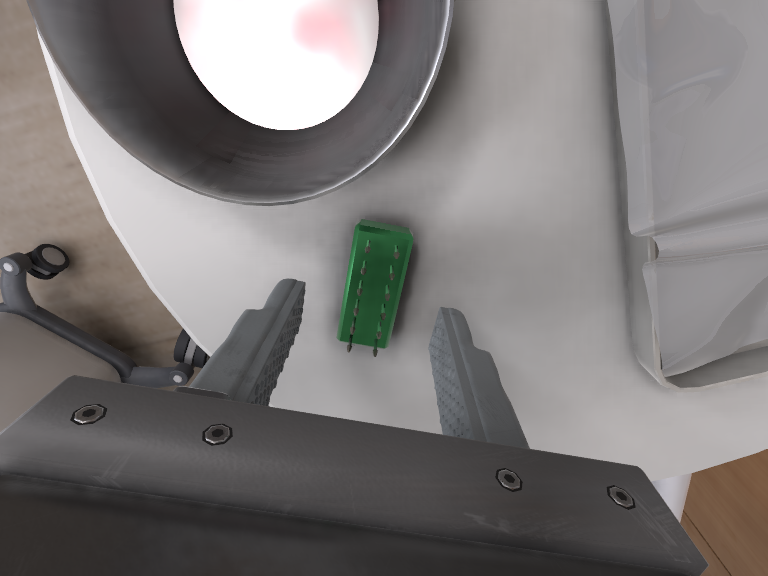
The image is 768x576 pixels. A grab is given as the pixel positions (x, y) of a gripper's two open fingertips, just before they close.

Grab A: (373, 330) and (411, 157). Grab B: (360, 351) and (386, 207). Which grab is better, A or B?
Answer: B

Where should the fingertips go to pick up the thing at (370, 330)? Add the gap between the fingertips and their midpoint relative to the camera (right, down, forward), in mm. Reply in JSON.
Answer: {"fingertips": [[322, 275], [423, 294]], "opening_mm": 49, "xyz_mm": [-5, -1, 188]}

